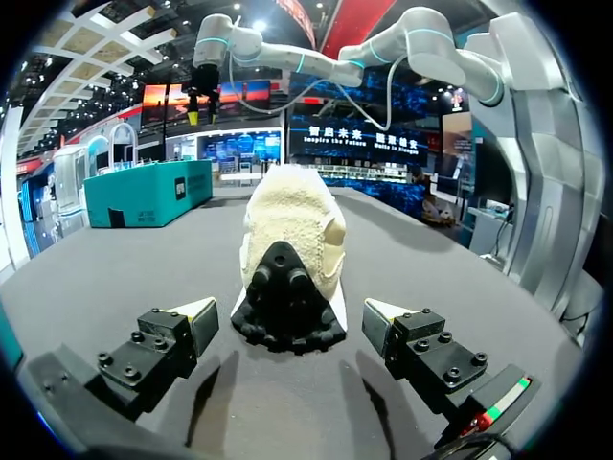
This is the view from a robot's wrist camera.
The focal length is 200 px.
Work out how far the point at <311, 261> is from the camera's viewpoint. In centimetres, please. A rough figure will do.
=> 11 cm, roughly.
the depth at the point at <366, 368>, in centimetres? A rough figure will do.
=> 11 cm.
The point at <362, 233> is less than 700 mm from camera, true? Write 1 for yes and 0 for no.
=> 1
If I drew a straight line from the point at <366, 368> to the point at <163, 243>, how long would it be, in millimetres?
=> roughly 345 mm
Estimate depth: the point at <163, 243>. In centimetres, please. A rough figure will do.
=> Roughly 29 cm from the viewpoint.
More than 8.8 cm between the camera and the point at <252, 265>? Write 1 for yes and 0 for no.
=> 1
